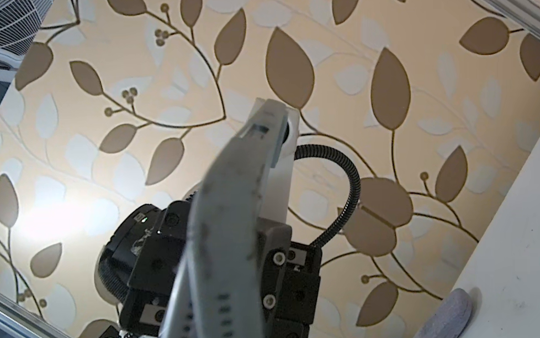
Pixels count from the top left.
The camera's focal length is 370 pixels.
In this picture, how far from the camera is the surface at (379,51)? 28.1 in.
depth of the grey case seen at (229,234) 2.9 in.
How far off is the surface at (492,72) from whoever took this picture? 26.2 in.
